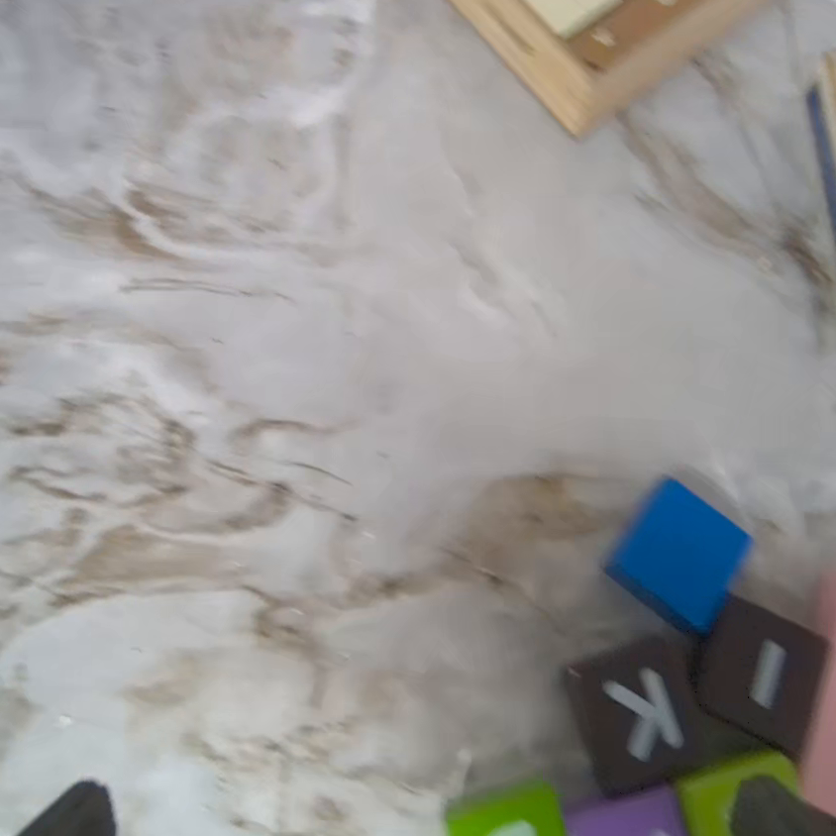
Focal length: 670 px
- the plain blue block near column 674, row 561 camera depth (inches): 7.3
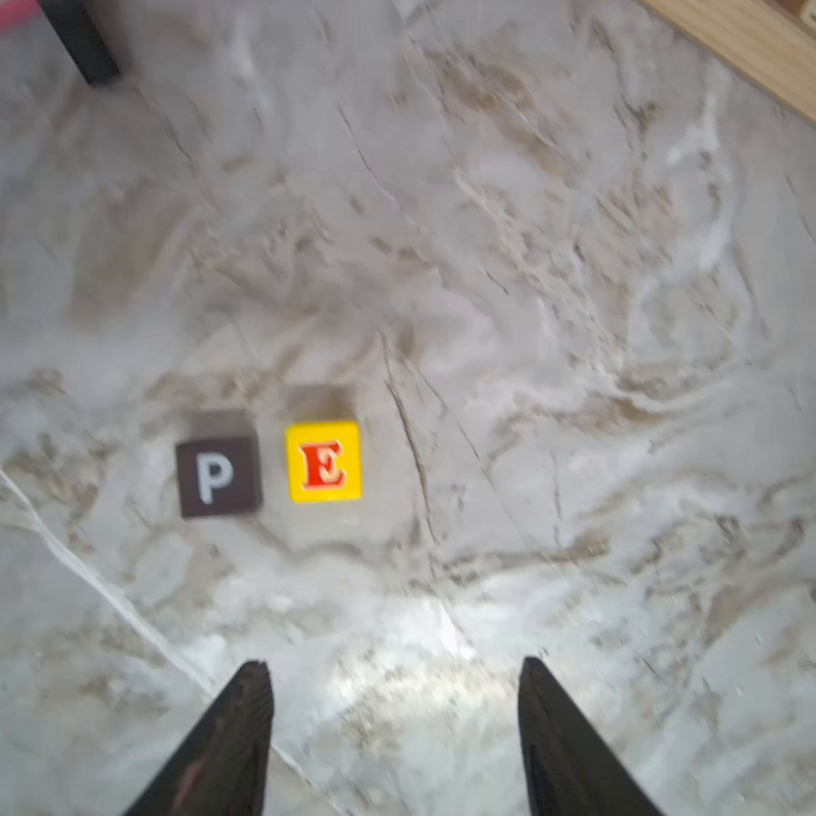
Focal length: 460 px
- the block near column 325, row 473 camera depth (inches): 7.2
